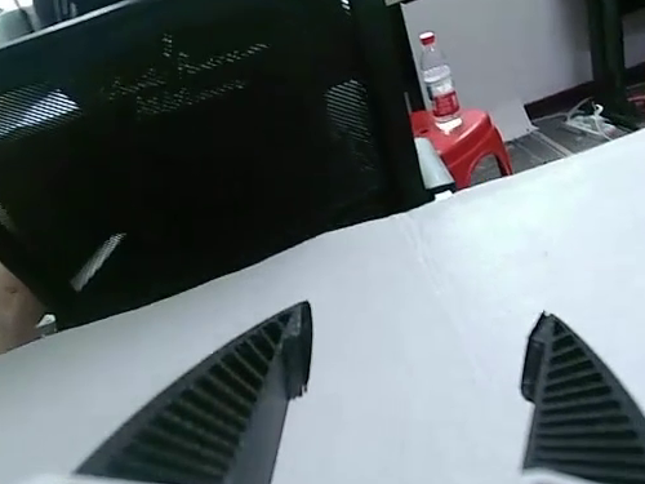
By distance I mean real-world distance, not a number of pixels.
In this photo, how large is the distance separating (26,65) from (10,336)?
3.308 ft

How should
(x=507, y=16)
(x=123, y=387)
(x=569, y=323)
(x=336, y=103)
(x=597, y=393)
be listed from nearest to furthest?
1. (x=597, y=393)
2. (x=569, y=323)
3. (x=123, y=387)
4. (x=336, y=103)
5. (x=507, y=16)

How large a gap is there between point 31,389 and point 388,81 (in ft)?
1.198

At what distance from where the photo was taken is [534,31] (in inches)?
86.35

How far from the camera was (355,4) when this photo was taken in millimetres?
453

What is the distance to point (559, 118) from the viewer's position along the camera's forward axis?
2.243 m

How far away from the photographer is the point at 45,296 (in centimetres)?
63.6

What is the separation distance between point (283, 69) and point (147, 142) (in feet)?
0.445

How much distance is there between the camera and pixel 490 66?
2.242 meters

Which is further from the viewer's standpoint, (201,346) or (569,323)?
(201,346)

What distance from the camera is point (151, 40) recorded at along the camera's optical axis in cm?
44.1

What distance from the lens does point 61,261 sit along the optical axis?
23.79 inches

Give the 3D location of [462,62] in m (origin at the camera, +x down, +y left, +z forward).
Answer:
(-0.696, -0.543, 2.226)

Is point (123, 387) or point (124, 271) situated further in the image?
point (124, 271)

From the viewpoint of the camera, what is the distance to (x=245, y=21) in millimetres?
447

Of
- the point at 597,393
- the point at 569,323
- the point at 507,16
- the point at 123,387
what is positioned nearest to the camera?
the point at 597,393

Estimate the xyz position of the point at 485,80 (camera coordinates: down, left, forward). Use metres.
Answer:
(-0.638, -0.645, 2.266)

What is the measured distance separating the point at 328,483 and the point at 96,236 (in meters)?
0.403

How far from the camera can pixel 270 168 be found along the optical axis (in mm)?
552

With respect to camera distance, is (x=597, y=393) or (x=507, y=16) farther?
(x=507, y=16)

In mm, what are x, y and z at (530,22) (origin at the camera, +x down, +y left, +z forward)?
(-837, -794, 2178)

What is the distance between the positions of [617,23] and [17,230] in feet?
6.975

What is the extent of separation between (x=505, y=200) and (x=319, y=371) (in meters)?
0.196
